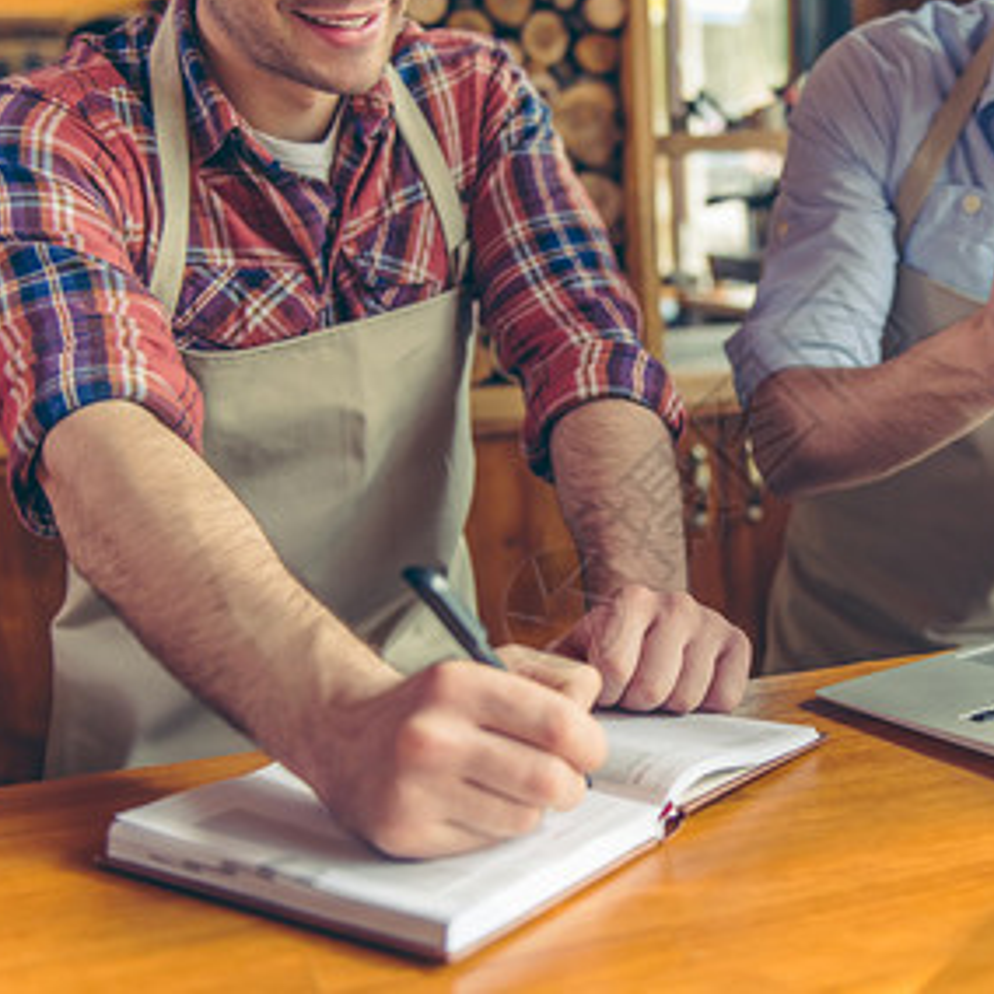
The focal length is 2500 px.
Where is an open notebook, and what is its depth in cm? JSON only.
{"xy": [449, 890], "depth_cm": 94.2}
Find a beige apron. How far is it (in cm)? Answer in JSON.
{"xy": [299, 470], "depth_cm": 138.7}
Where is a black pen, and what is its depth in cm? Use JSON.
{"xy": [453, 614], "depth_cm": 100.7}
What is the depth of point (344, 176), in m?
1.382
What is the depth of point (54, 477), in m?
1.156
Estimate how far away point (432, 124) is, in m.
1.416
